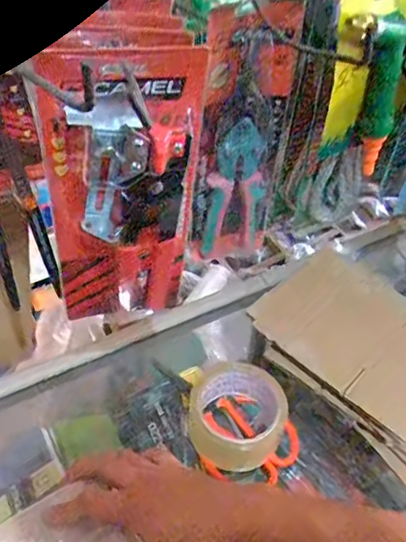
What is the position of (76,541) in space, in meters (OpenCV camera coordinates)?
(-0.095, 0.204, 0.361)

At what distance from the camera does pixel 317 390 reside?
1.778 ft

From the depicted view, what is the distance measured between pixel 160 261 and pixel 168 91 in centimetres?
15.1

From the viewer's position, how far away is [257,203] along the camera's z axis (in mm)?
571

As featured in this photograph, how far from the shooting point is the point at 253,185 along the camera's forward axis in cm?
55.0

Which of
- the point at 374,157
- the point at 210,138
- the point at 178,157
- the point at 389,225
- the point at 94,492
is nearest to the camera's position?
the point at 178,157

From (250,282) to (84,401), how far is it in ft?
1.00

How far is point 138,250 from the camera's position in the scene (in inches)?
15.55

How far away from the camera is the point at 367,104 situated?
49.7 centimetres

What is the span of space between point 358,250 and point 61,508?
0.52 meters

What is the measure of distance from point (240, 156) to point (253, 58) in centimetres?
9.9

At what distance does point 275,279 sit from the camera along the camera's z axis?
67.4 cm

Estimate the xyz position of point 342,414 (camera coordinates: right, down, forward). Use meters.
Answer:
(0.152, 0.156, 0.528)

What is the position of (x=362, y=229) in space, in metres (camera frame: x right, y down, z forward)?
(0.217, -0.056, 0.662)

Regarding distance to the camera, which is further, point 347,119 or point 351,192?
point 351,192

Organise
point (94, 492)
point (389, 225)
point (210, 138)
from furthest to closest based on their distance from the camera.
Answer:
point (389, 225)
point (210, 138)
point (94, 492)

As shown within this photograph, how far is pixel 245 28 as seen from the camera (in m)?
0.43

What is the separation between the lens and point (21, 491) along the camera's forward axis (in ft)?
1.95

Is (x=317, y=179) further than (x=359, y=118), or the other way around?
(x=317, y=179)

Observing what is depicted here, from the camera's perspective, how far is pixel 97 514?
36.9 centimetres

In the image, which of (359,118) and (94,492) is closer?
(94,492)

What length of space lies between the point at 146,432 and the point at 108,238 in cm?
40.4
